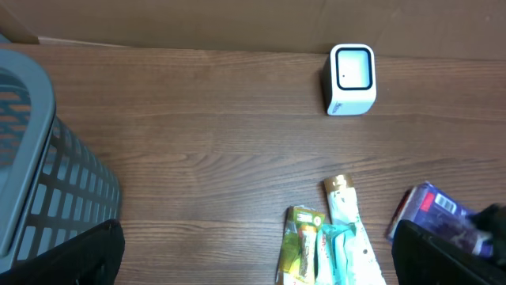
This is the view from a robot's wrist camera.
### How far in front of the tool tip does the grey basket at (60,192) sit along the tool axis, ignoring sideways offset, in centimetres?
14.0

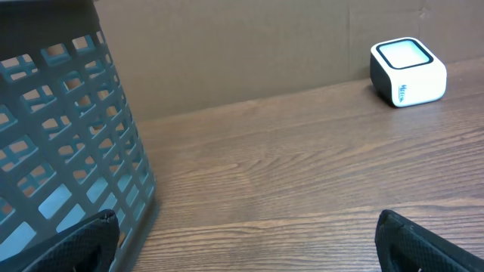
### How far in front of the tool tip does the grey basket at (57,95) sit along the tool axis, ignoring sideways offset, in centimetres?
12.3

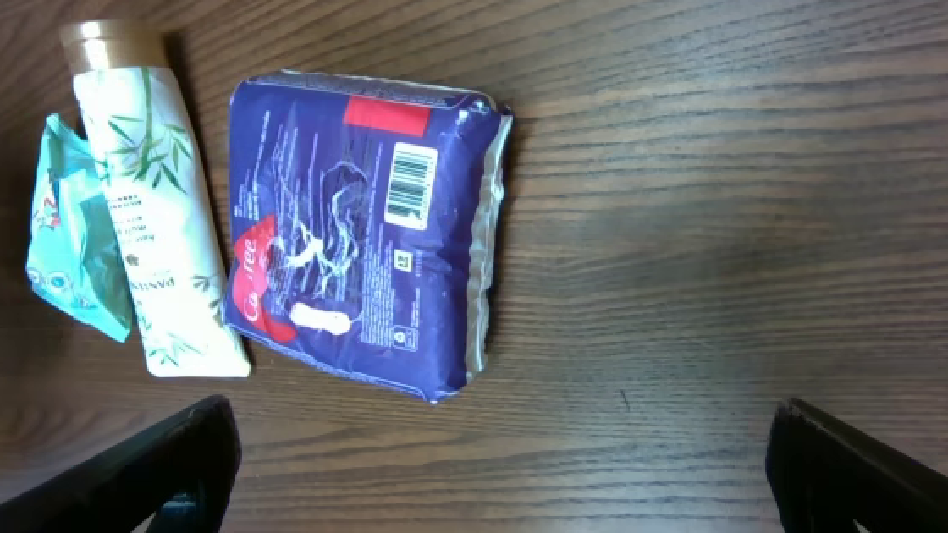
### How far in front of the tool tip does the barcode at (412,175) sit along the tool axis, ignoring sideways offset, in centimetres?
13.6

